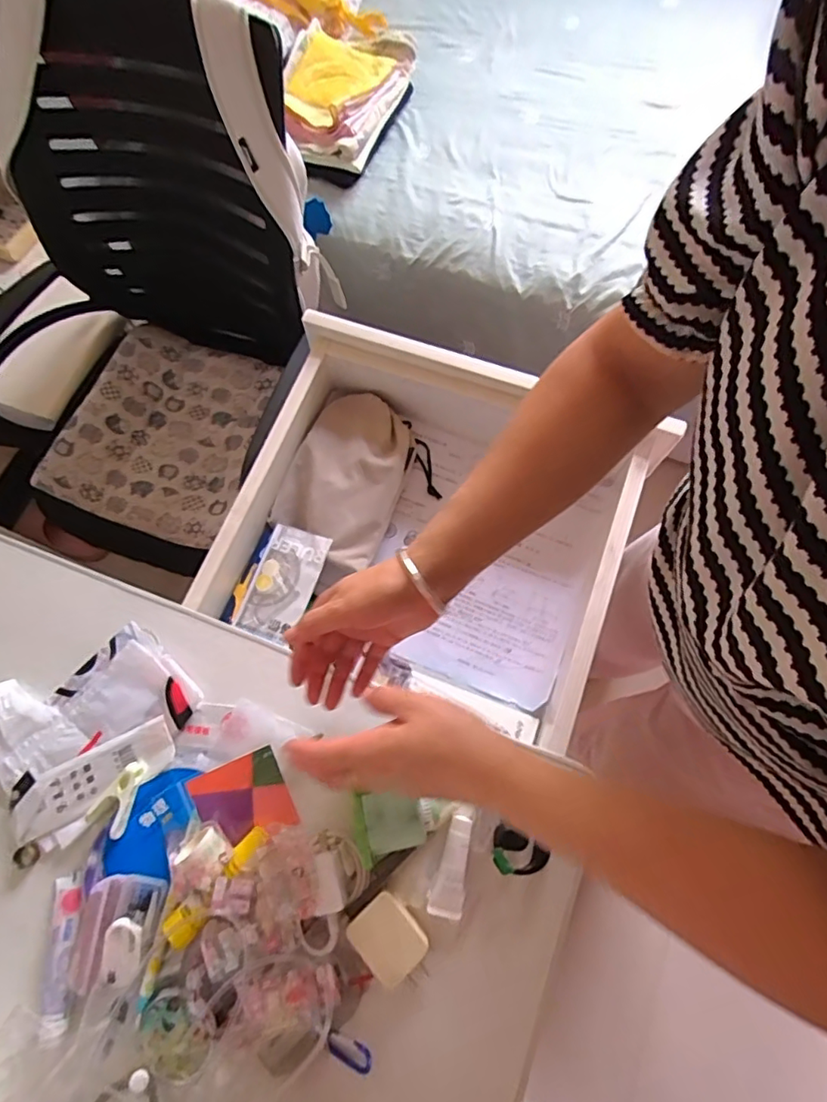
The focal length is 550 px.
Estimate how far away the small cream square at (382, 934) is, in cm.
43.9
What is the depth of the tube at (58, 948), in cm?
44.8
